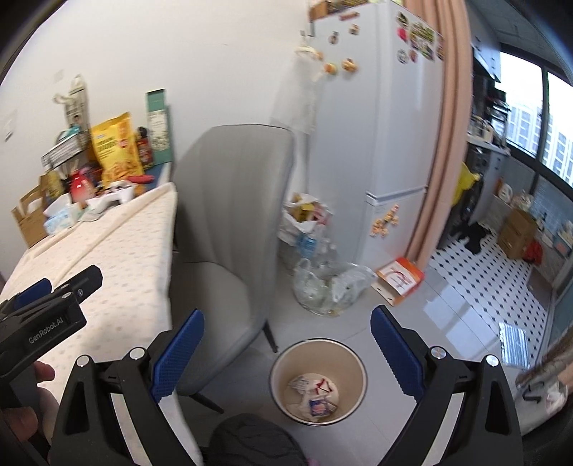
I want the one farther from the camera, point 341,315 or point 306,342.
Point 341,315
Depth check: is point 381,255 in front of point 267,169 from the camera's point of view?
No
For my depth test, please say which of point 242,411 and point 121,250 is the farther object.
Point 242,411
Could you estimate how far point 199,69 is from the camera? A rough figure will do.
About 71 centimetres
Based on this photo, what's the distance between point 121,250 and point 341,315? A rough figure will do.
About 101 centimetres
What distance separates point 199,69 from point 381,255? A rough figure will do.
About 131 centimetres
